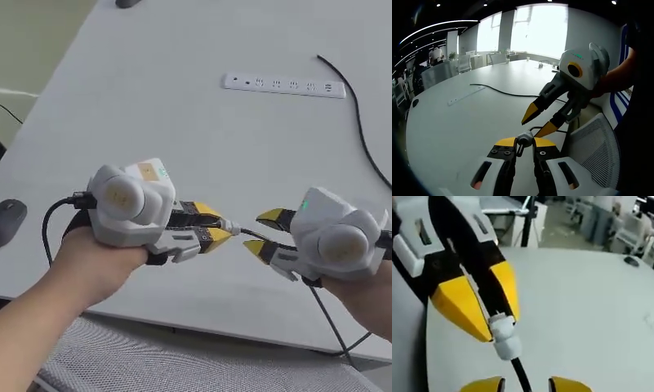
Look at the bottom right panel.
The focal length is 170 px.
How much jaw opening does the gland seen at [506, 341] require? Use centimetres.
About 1.7 cm.
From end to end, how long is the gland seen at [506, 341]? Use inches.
Roughly 1.3 in.
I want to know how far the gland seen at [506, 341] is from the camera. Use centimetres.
Its depth is about 11.4 cm.
